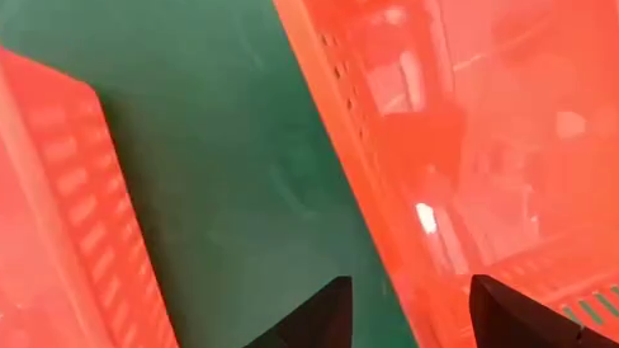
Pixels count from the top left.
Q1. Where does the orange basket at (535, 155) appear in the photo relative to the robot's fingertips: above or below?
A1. above

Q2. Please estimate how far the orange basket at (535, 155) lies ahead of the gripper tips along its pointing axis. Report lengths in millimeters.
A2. approx. 44 mm

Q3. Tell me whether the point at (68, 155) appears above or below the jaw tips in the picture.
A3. above

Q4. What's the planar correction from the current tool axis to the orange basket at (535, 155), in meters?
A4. 0.046 m to the right, 0.027 m up

